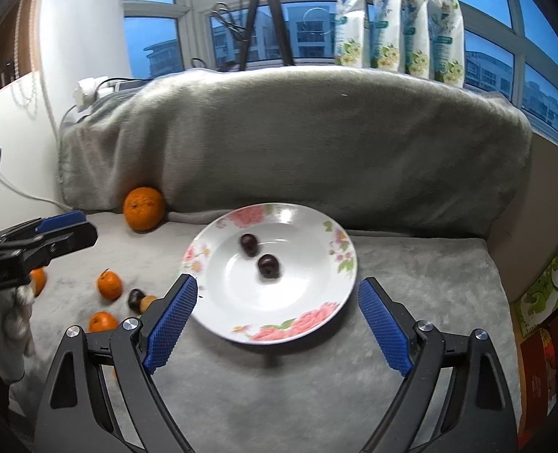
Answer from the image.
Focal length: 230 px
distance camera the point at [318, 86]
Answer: I'd estimate 181 millimeters.
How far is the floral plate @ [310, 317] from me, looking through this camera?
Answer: It's roughly 177 millimeters from the lens.
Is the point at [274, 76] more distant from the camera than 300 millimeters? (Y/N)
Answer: N
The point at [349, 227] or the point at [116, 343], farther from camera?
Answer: The farther one is the point at [349, 227].
